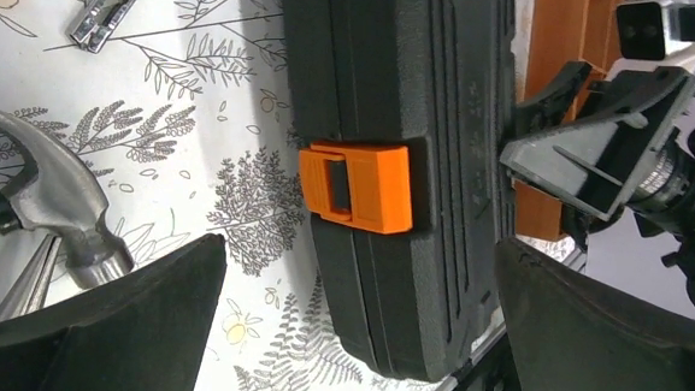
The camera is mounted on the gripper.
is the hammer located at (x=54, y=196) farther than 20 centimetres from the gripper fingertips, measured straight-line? No.
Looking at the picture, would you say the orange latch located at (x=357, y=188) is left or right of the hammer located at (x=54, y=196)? right
